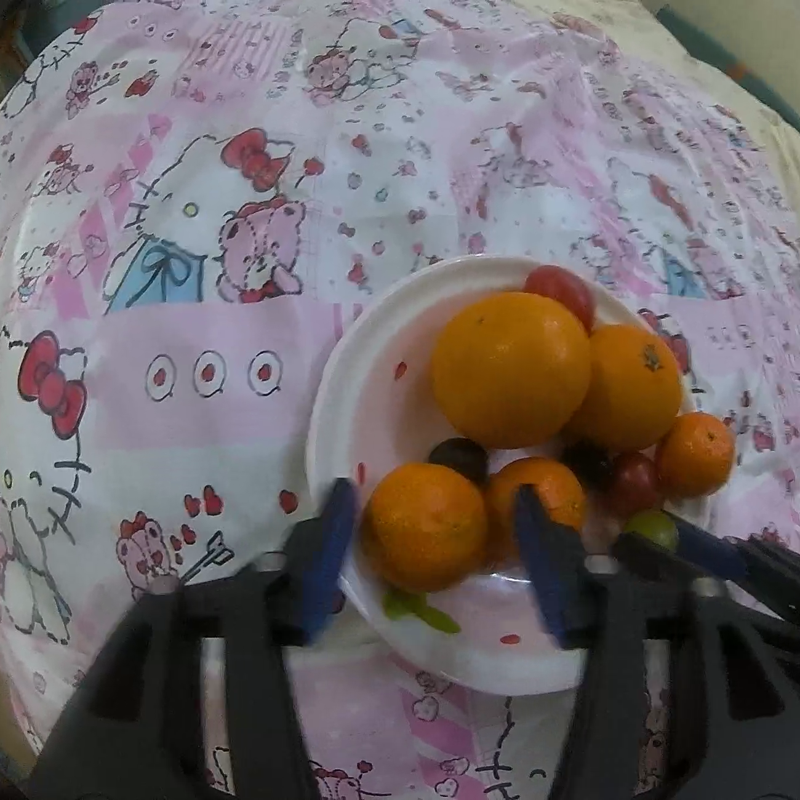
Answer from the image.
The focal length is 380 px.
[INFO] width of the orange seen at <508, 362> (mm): 58
